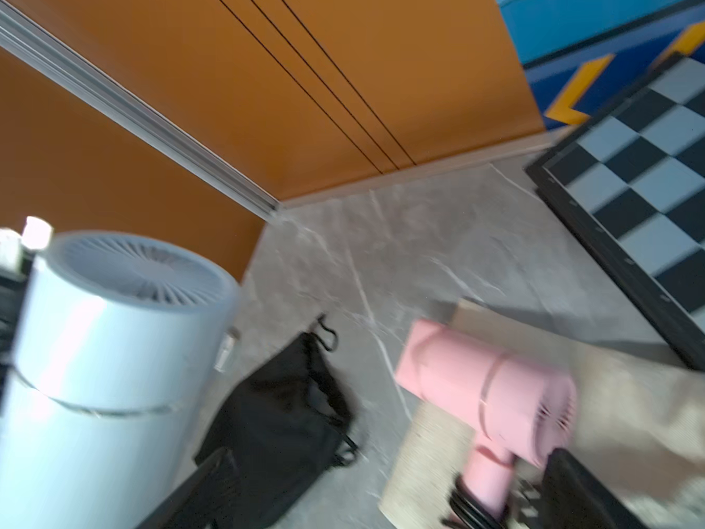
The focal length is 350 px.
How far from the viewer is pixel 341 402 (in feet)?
1.405

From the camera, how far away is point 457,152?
511 mm

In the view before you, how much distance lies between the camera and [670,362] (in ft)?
0.777

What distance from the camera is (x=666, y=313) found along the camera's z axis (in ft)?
0.725

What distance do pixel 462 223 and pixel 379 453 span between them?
0.265 metres

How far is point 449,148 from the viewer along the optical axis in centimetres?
51.0

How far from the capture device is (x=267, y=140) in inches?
25.62

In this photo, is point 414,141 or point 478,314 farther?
point 414,141

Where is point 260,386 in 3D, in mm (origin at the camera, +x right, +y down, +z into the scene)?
(-124, 157, 503)

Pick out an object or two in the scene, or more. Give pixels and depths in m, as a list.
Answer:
- pink hair dryer (485,385): 0.253 m

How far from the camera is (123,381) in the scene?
131 mm

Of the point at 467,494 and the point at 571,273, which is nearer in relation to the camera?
the point at 467,494

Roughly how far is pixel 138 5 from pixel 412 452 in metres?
0.596

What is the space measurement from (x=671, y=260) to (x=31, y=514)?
36.8 centimetres

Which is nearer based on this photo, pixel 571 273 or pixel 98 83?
pixel 571 273

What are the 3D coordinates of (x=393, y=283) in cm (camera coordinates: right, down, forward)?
(5.6, 2.3, 46.4)

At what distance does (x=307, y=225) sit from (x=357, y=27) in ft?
1.120

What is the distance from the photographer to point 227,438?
505 mm
